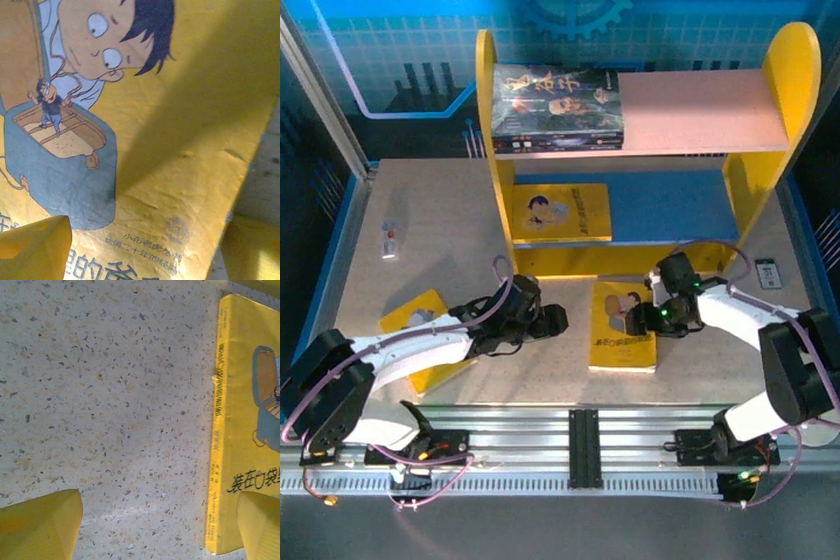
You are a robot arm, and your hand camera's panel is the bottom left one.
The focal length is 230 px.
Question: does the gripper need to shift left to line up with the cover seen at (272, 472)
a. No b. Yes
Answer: a. No

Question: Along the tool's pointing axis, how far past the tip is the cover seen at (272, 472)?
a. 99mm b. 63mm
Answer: a. 99mm

